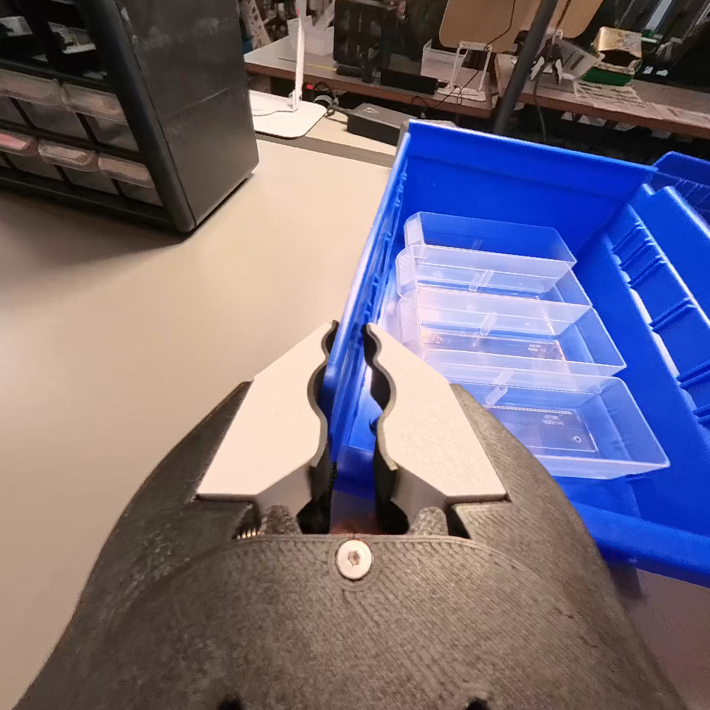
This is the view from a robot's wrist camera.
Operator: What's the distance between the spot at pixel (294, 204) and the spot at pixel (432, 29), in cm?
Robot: Roughly 191.3 cm
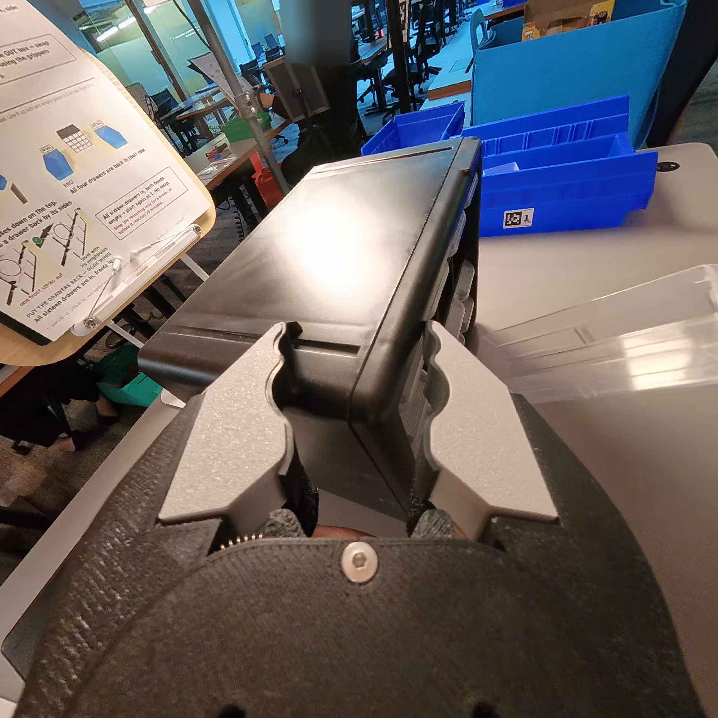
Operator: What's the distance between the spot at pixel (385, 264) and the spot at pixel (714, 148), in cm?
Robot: Roughly 304.0 cm
